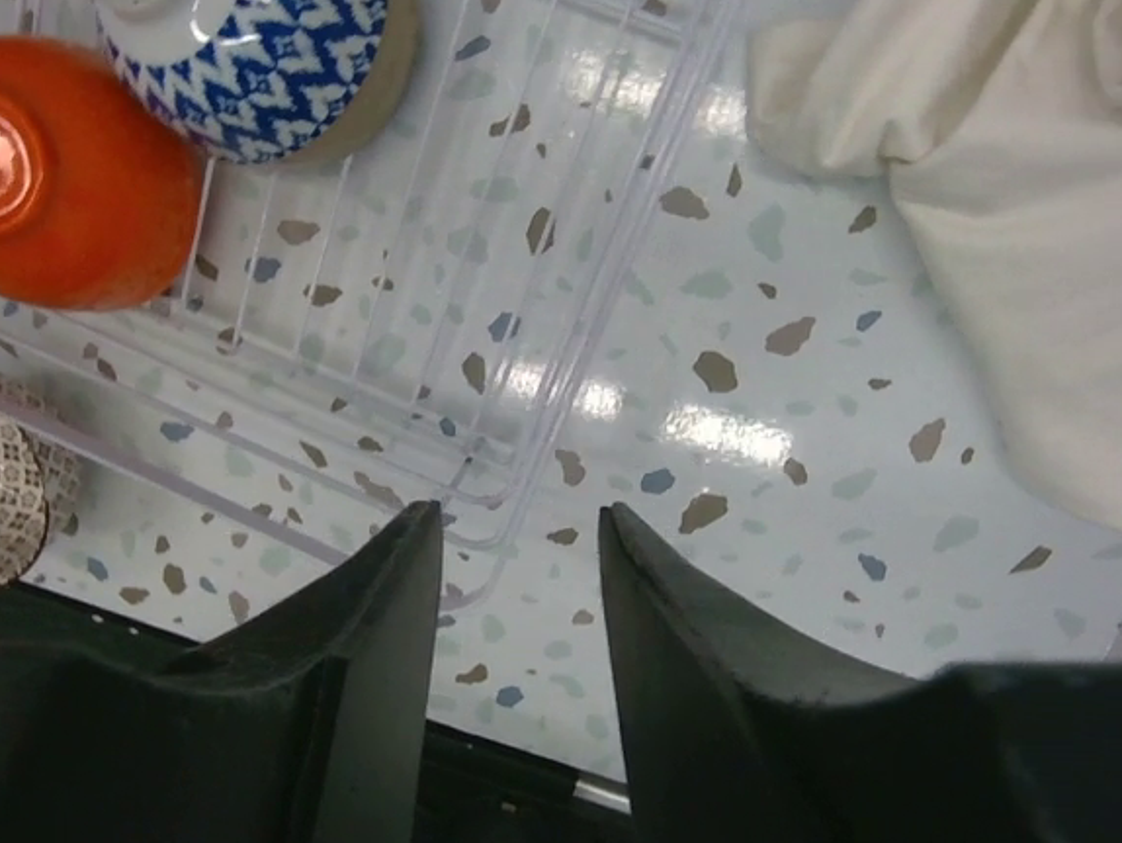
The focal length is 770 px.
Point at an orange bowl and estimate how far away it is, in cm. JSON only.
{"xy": [38, 180], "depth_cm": 26.8}
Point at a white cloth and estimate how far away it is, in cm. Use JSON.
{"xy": [976, 79], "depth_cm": 23.9}
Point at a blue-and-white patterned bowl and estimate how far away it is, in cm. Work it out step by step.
Pixel: (247, 44)
Edge pixels: (106, 51), (380, 51)
Span in pixels = 380 - 106 = 274 px
Physical span: about 9.6 cm
Distance = focal length * physical span / span in pixels = 770 * 9.6 / 274 = 27.0 cm
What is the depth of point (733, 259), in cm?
32.5
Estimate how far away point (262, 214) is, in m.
0.334
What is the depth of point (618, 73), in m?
0.313
